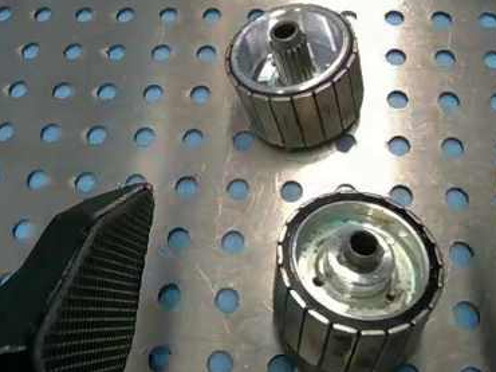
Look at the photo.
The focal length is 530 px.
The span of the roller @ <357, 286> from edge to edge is three centimetres.
